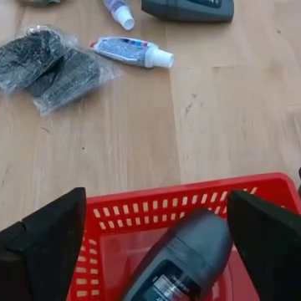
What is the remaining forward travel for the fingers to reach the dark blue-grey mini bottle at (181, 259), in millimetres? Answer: 36
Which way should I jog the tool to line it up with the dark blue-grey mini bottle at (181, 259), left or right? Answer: right
